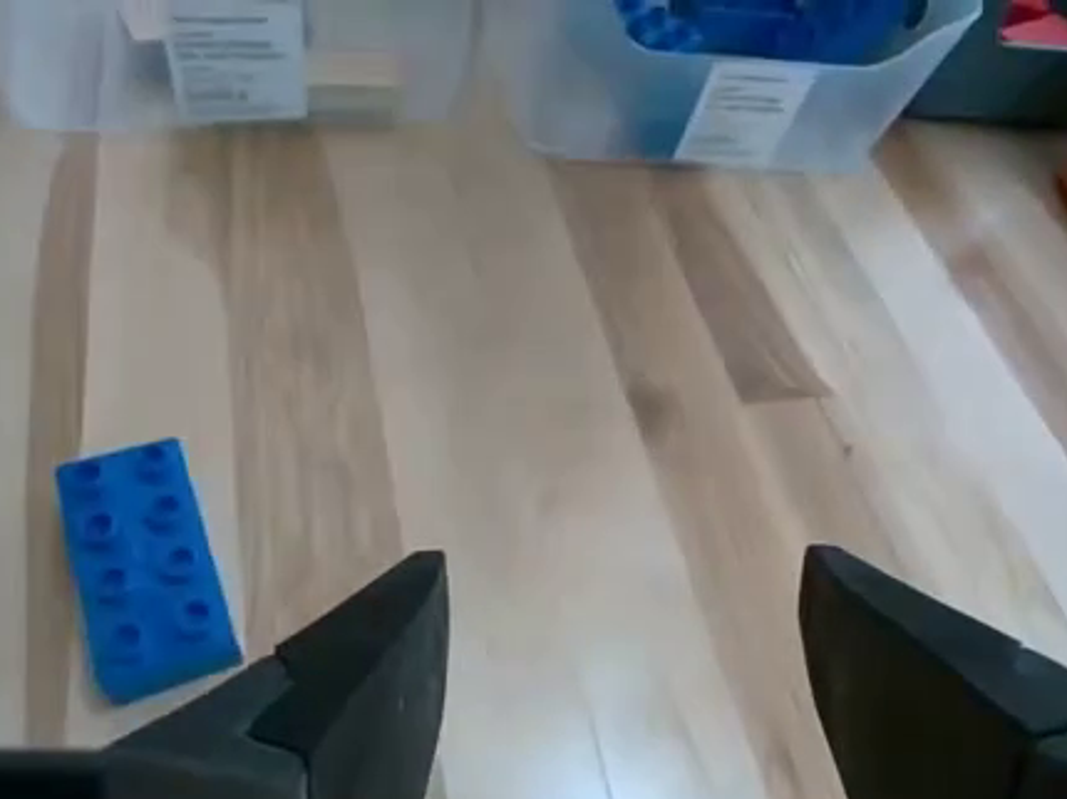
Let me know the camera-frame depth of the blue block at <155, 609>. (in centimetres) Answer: The camera sees the blue block at <155, 609> at a depth of 20cm.
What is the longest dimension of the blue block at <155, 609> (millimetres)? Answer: Physically, the blue block at <155, 609> is about 66mm in length.
